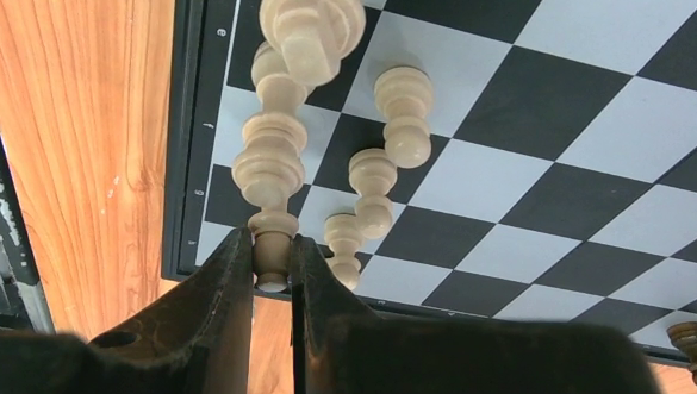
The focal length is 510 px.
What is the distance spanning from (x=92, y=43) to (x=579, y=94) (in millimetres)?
149

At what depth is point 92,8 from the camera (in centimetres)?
14.8

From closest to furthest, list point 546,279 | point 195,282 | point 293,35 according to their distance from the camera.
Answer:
point 293,35, point 195,282, point 546,279

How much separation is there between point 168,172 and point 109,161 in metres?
0.04

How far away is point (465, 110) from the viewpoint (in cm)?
15.3

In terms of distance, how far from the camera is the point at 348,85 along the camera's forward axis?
0.15 meters

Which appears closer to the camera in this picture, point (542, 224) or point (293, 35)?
point (293, 35)

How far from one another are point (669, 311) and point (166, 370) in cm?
26.0

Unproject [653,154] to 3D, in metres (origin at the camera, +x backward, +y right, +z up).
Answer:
(-0.168, 0.094, 0.013)

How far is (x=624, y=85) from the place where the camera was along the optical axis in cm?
14.6

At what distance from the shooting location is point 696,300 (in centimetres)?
24.1

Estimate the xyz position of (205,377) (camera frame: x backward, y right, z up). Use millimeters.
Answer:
(-68, -19, -24)

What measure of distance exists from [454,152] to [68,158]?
0.15m

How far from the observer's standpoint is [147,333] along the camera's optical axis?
0.239 feet

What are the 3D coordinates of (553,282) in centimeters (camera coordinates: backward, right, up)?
(-23.0, 8.7, -3.6)

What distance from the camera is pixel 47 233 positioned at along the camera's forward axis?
0.802 ft

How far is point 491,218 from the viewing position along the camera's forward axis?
19.4 centimetres

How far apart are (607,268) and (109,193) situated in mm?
214

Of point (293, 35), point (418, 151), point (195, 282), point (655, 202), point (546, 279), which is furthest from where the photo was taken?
point (546, 279)

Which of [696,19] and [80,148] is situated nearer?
[696,19]

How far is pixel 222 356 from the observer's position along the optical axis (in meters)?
0.08

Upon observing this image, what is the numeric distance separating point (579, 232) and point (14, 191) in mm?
239
